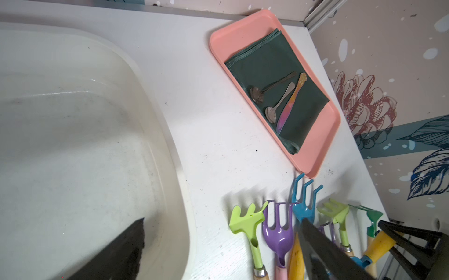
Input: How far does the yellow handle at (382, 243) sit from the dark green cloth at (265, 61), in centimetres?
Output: 42.2 cm
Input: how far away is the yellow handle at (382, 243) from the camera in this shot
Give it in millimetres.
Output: 293 mm
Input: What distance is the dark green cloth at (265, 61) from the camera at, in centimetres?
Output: 39.4 cm
